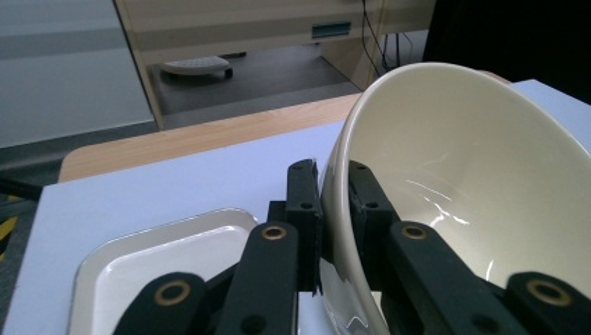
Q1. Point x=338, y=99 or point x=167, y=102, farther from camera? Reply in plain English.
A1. Between point x=338, y=99 and point x=167, y=102, the object deeper in the scene is point x=167, y=102.

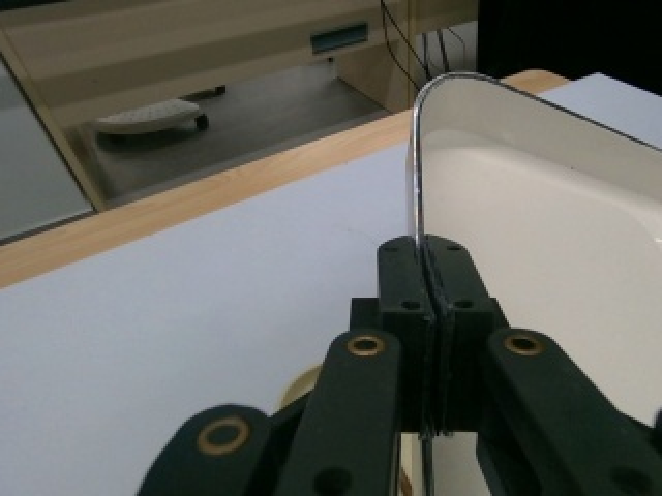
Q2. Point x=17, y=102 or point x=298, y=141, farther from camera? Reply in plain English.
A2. Between point x=17, y=102 and point x=298, y=141, the object deeper in the scene is point x=298, y=141.

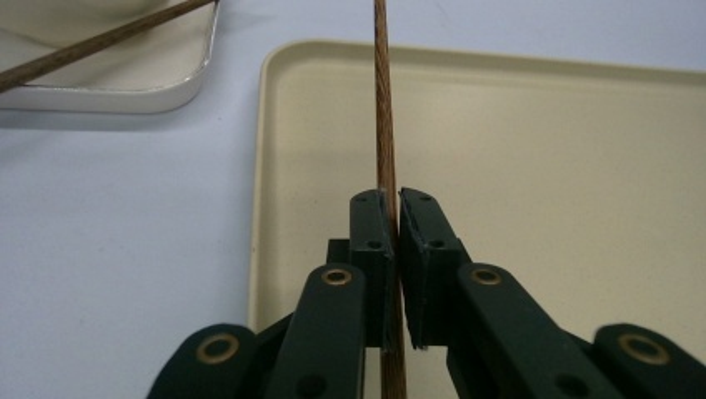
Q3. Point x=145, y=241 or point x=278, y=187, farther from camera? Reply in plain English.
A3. Between point x=145, y=241 and point x=278, y=187, the object deeper in the scene is point x=278, y=187.

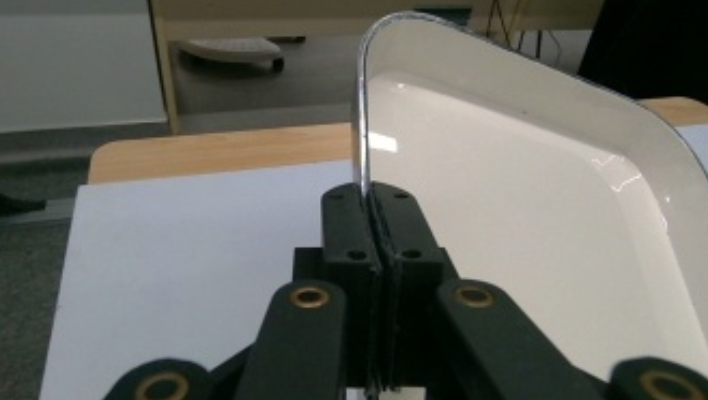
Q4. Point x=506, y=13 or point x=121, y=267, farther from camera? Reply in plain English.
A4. Between point x=506, y=13 and point x=121, y=267, the object deeper in the scene is point x=506, y=13.

